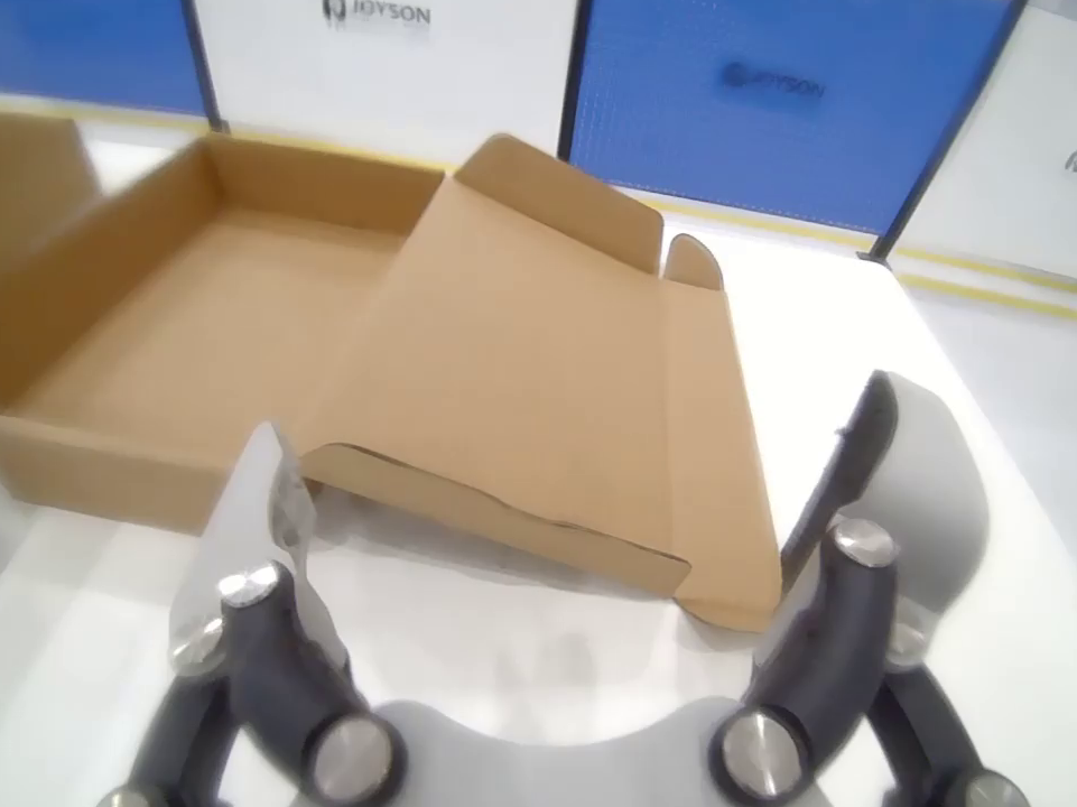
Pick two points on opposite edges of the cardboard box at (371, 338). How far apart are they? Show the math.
True span: about 48.6 cm
Opposite edges: (7, 274), (746, 404)
Apparent span = sqrt((746 - 7)^2 + (404 - 274)^2) = 750 px
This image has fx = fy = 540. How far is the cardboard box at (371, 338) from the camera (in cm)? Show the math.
Distance = focal length * true span / apparent span = 540 * 48.6 / 750 = 35.0 cm
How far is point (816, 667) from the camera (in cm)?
6.8
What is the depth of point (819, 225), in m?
2.438
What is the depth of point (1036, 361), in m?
2.156
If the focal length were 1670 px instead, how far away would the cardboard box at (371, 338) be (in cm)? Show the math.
Distance = focal length * true span / apparent span = 1670 * 48.6 / 750 = 108.2 cm
